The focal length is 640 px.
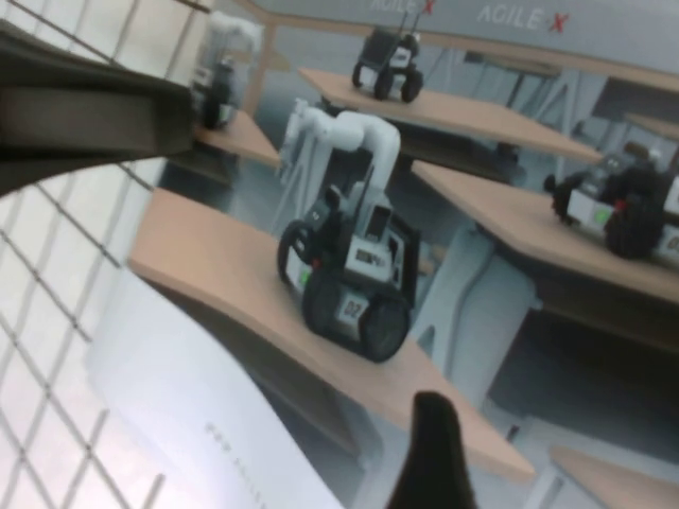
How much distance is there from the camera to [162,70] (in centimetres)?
29.4

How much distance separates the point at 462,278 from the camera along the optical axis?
16.1 centimetres

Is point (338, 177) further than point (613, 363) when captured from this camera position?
Yes

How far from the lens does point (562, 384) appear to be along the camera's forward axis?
15.0cm

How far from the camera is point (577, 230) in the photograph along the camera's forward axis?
151 millimetres

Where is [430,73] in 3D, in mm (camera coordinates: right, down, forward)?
(25, -52, 172)

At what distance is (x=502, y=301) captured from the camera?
0.514 feet

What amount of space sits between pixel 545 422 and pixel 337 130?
0.312ft

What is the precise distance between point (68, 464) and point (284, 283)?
0.182 meters

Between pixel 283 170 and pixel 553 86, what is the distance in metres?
0.083

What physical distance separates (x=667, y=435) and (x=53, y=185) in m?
0.311

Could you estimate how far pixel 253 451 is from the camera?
0.195 meters

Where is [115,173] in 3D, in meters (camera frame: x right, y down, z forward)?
(-0.105, -0.045, 0.306)

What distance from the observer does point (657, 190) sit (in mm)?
139

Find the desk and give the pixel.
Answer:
(246, 267)

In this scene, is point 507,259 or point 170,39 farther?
point 170,39

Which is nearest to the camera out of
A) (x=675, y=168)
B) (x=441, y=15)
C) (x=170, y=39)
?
(x=675, y=168)

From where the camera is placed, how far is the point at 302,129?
0.636 feet
